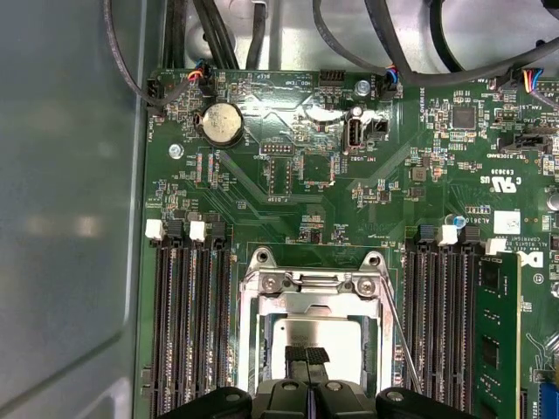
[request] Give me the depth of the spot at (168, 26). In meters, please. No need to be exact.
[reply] 0.19
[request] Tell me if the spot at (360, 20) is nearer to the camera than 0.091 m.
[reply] no
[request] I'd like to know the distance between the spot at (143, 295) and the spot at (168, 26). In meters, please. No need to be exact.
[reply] 0.15
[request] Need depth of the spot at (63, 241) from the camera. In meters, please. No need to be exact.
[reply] 0.12
